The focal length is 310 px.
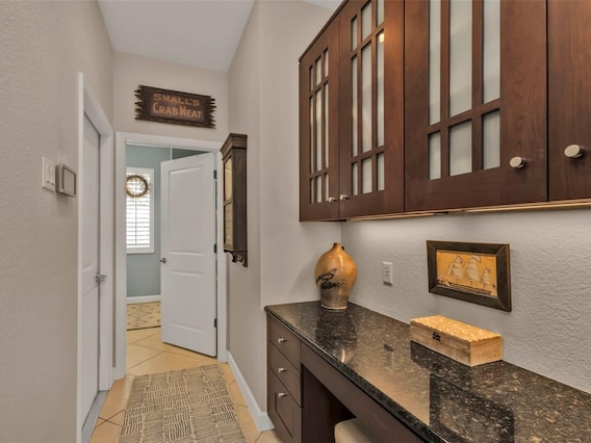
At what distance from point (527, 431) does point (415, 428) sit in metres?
0.25

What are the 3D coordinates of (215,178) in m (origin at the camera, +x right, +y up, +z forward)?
(-0.81, 0.44, 3.10)

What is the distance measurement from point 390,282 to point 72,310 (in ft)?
5.41

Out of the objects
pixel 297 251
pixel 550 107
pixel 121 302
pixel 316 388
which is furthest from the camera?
pixel 121 302

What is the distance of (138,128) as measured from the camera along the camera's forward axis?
9.05 feet

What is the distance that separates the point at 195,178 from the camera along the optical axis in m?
3.24

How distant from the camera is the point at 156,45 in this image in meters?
2.64

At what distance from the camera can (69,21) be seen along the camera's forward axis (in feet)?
4.85

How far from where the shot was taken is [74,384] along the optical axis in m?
1.50

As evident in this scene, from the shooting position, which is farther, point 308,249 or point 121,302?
point 121,302

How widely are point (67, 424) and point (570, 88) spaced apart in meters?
2.18

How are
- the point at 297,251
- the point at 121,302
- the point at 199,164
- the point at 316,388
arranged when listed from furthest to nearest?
the point at 199,164 → the point at 121,302 → the point at 297,251 → the point at 316,388

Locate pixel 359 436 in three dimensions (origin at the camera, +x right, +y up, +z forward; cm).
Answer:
(23, -79, 114)

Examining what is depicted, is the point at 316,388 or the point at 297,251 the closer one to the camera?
the point at 316,388

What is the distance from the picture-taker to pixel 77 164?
1624 mm

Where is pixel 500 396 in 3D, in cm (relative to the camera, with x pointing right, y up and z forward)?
(59, -50, 92)

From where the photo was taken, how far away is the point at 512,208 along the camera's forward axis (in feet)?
3.49

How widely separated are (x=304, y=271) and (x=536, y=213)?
4.28 ft

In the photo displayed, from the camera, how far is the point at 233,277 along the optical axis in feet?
9.12

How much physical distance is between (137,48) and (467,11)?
2734 mm

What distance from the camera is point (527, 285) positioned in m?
1.10

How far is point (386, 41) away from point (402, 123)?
36 cm

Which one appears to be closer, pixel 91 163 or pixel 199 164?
pixel 91 163
